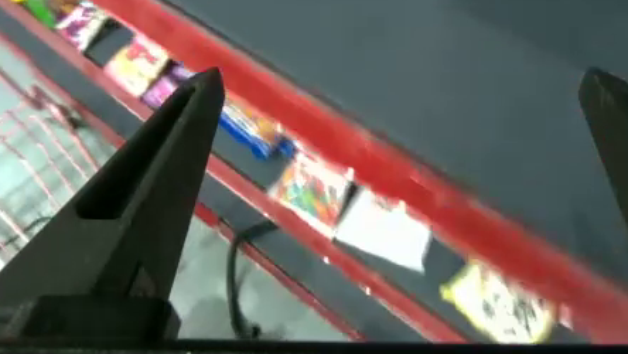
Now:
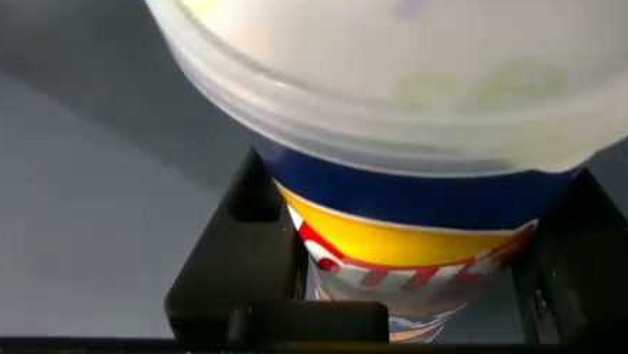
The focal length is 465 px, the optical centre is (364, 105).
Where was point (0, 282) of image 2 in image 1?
out of view
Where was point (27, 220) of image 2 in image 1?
out of view
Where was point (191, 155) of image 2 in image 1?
out of view
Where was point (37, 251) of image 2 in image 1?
out of view
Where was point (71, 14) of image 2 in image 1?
out of view
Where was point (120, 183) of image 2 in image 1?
out of view
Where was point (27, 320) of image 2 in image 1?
out of view
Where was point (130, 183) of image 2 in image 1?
out of view
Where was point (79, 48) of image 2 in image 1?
out of view
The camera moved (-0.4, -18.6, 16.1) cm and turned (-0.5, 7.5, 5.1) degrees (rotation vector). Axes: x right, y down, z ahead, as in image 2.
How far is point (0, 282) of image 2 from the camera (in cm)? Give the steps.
Match in image 1: out of view, so can't triangulate
Depth by eye ≈ 23.0 cm
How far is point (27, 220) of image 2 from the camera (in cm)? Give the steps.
Match in image 1: out of view, so can't triangulate
Depth by eye ≈ 24.7 cm
